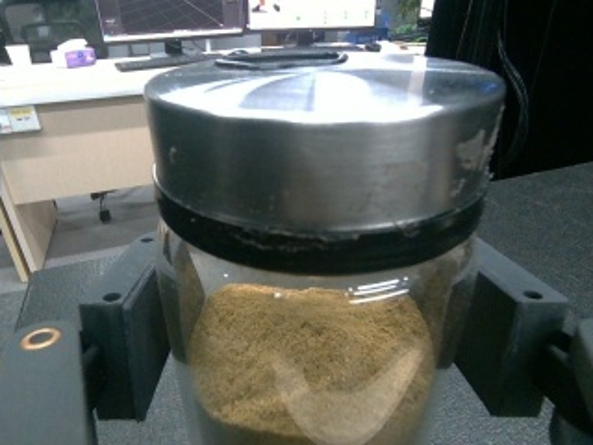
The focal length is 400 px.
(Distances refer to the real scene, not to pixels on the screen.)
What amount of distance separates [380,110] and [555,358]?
5.4 centimetres

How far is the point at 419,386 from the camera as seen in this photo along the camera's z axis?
7.1cm

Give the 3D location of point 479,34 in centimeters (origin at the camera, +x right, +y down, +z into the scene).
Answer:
(55.5, -57.6, 126.2)

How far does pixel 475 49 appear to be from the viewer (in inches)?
50.65

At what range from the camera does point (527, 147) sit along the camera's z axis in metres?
1.358

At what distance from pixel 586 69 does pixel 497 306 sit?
1.390 m

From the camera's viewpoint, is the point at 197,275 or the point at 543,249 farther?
the point at 543,249

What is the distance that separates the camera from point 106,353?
0.069m

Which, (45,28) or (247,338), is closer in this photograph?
(247,338)

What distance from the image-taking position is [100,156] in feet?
4.768

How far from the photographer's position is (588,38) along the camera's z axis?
3.698 feet

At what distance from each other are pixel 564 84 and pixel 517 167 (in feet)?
0.962

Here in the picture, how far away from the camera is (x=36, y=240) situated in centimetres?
159.8

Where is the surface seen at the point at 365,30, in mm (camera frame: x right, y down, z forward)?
(327, -915, 1934)

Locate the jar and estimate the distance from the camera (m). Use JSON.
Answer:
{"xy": [314, 279], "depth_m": 0.058}

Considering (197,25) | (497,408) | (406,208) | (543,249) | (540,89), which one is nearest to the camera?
(406,208)

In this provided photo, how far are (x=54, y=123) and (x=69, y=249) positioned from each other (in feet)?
2.082

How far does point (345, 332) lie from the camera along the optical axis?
6.1 cm
